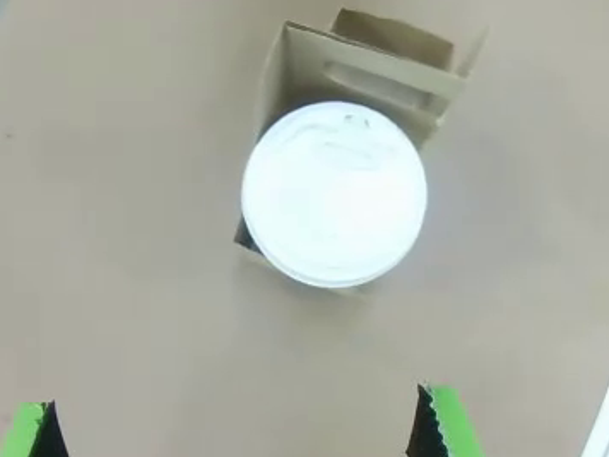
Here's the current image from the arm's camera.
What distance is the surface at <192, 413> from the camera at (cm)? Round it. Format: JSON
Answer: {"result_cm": 45}
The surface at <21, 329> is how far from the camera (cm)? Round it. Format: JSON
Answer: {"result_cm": 46}
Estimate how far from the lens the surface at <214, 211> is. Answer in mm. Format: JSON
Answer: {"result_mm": 474}
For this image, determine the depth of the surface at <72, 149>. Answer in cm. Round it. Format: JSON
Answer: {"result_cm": 48}
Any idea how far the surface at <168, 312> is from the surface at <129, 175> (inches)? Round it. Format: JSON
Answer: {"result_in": 4}
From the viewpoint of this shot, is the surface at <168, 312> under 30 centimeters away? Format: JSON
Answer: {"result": false}
